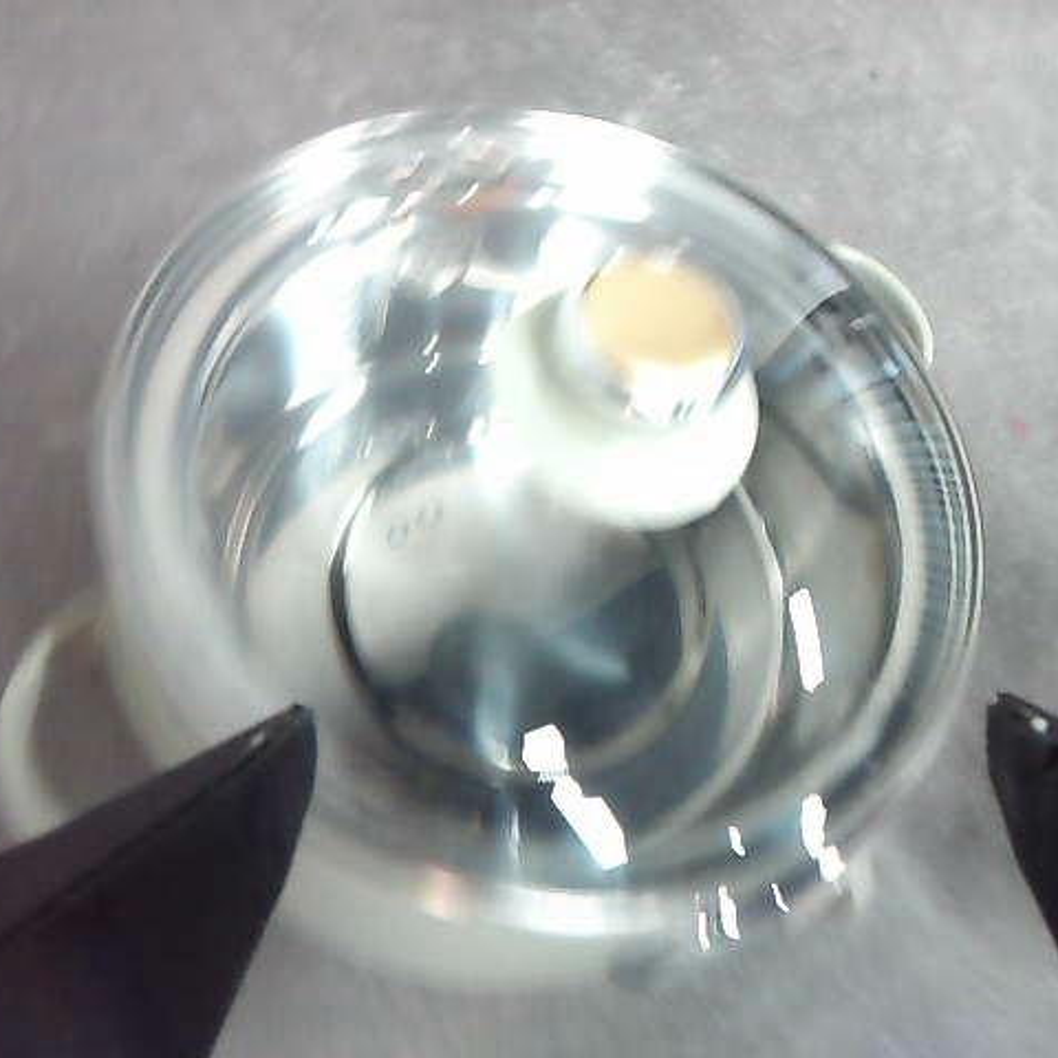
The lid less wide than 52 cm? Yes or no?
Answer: Yes.
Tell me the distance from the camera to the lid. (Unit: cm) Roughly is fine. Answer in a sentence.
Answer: The distance from the camera to the lid comes out to 24 cm.
